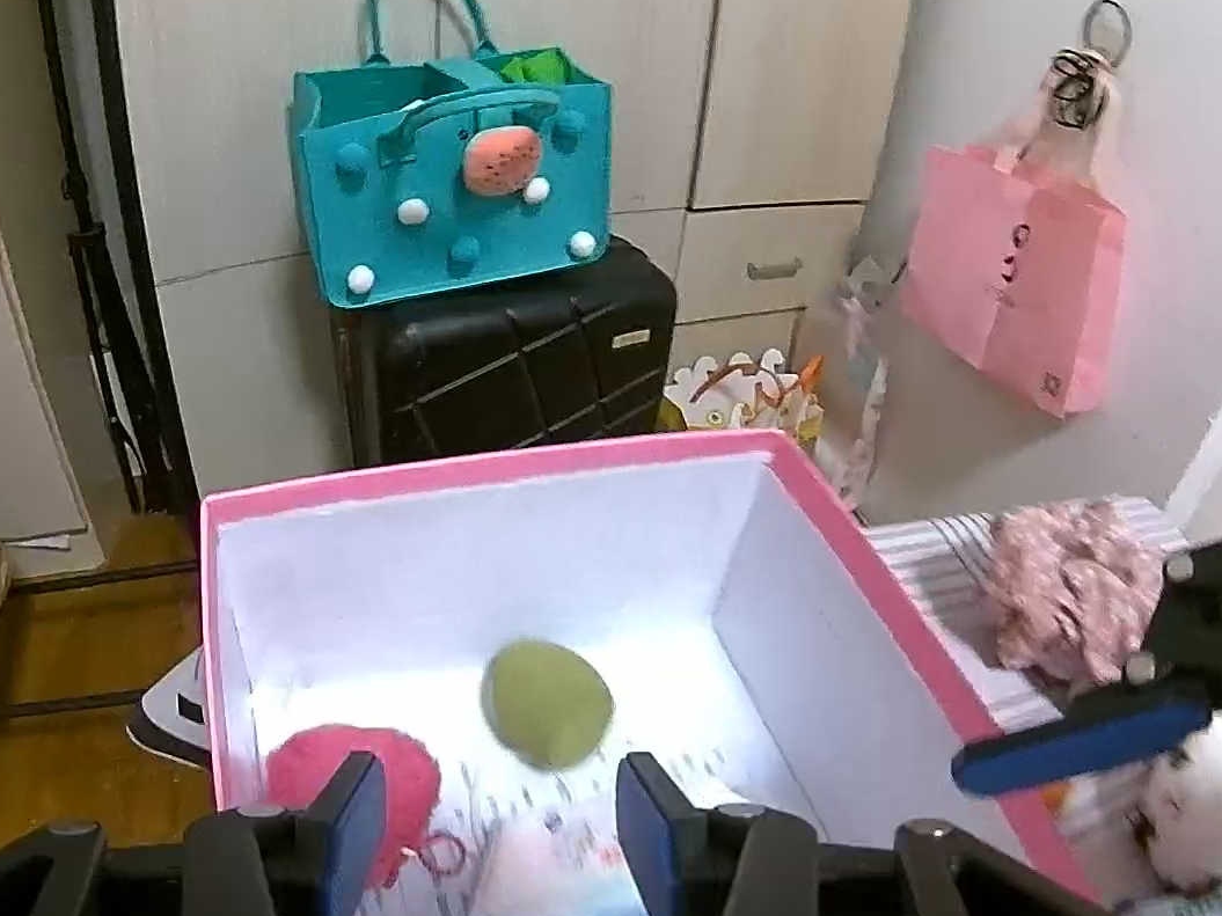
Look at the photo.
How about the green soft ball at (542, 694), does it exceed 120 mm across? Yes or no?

no

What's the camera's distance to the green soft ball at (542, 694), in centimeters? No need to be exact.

31 cm

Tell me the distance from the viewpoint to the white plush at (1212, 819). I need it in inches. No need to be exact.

10 in

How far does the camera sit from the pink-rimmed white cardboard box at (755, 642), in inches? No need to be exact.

13 in

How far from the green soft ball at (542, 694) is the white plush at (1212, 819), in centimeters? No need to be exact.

28 cm

